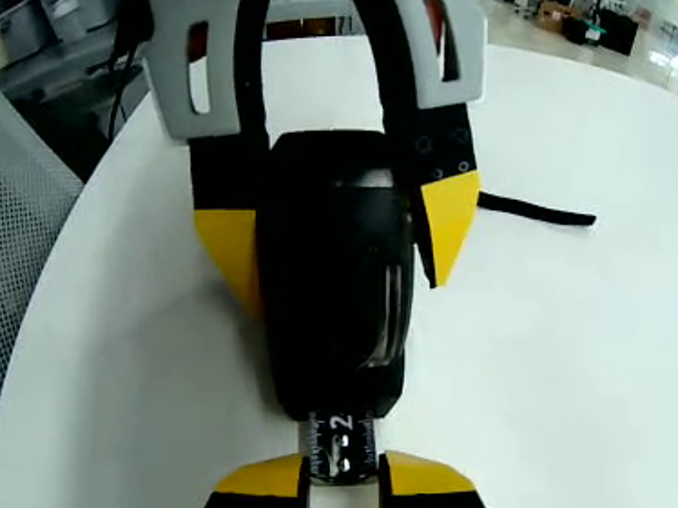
How much distance separates the camera from the case located at (334, 282)? Reply in plain English.

The distance between the lens and the case located at (334, 282) is 10.1 cm.

Give the depth of the spot at (542, 240) relative to the camera. Reply in plain English.

From the lens, the spot at (542, 240) is about 20.3 cm away.

How far is the spot at (33, 155) from me, looking through this camera? Reply in plain English.

From the lens, the spot at (33, 155) is about 21.3 cm away.

The spot at (178, 189) vs the spot at (432, 17), which is nearer the lens? Reply in plain English.

Of the spot at (432, 17) and the spot at (178, 189), the one nearer the lens is the spot at (432, 17).

Give the depth of the spot at (582, 450) relative to the camera. Reply in plain English.

The camera sees the spot at (582, 450) at a depth of 12.4 cm.

Where along the depth axis is the spot at (75, 80), counting from the camera? Reply in plain English.

In camera coordinates, the spot at (75, 80) has a depth of 119.4 cm.

